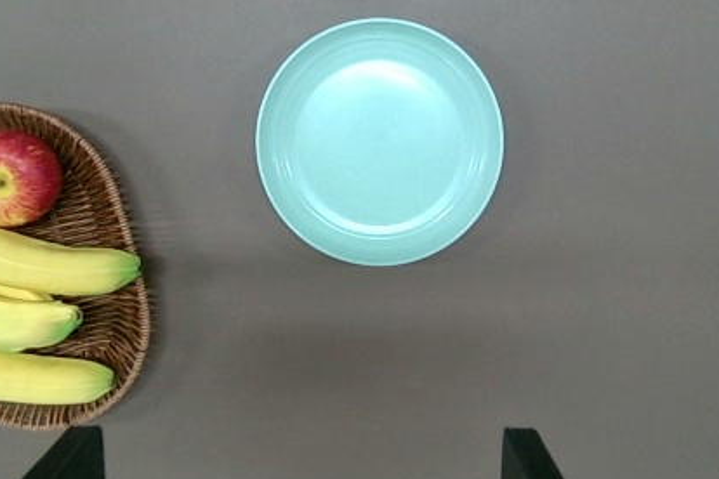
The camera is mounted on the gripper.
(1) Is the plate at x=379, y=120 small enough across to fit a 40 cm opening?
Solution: Yes.
